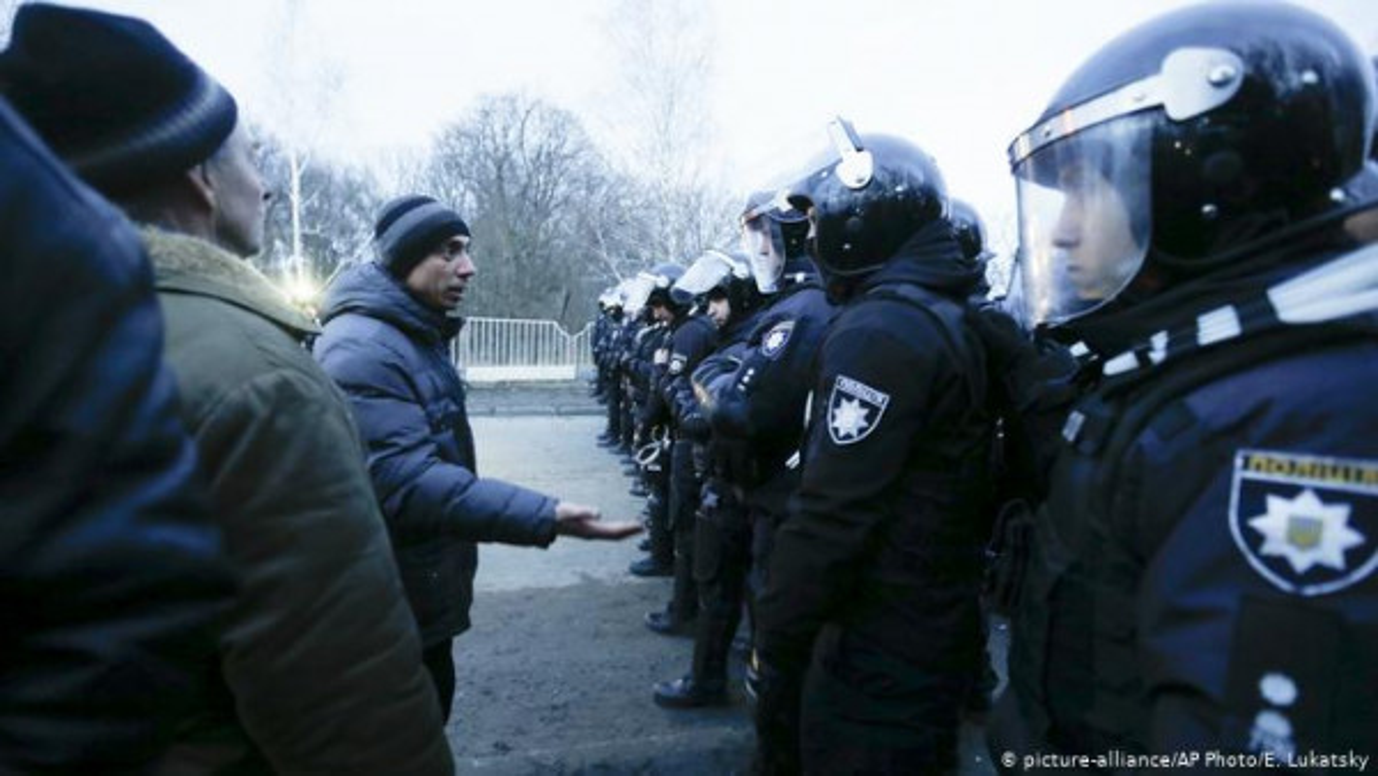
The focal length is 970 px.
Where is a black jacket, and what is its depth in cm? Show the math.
Pixel: (887, 508)
Edge pixels: (855, 742), (919, 242)
Apparent span = sqrt((919 - 855)**2 + (742 - 242)**2) = 504 px
Physical span ~ 98.2 cm
Distance = focal length * physical span / apparent span = 970 * 98.2 / 504 = 189.0 cm
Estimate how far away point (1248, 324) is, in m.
1.186
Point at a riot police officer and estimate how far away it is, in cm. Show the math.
Pixel: (717, 490)
Edge pixels: (708, 701), (726, 255)
Apparent span = sqrt((726 - 708)**2 + (701 - 255)**2) = 446 px
Physical span ~ 147.3 cm
Distance = focal length * physical span / apparent span = 970 * 147.3 / 446 = 320.4 cm
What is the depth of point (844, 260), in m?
2.253
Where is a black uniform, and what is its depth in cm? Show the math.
Pixel: (772, 400)
Edge pixels: (754, 586), (795, 260)
Apparent span = sqrt((795 - 754)**2 + (586 - 260)**2) = 329 px
Physical span ~ 89.5 cm
Distance = focal length * physical span / apparent span = 970 * 89.5 / 329 = 263.9 cm
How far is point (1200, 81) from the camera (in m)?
1.356
